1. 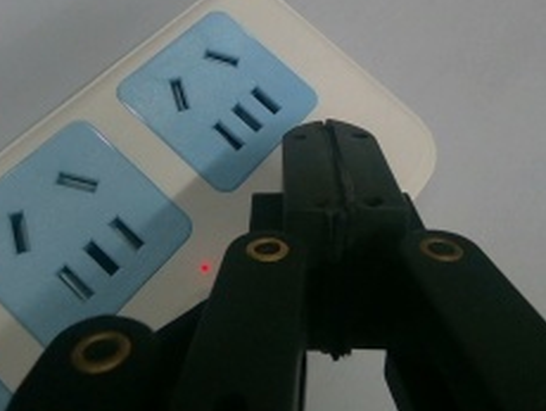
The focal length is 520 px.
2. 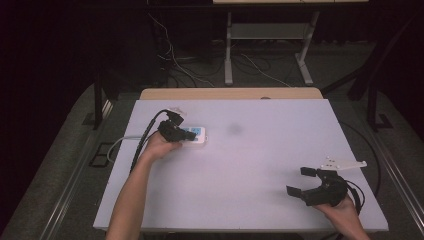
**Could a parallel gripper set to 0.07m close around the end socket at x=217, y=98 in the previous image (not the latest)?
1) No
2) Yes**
2

